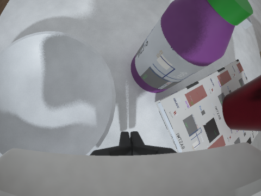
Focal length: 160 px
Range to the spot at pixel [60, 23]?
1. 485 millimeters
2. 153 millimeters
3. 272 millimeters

2. 153 millimeters

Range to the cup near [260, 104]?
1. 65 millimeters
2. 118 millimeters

2. 118 millimeters

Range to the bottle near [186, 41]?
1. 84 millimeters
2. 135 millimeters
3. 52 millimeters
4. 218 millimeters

1. 84 millimeters

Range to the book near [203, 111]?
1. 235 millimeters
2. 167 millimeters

2. 167 millimeters

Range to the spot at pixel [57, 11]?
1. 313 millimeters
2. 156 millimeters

2. 156 millimeters

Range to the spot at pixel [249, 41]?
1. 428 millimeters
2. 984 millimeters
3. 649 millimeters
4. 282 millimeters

4. 282 millimeters

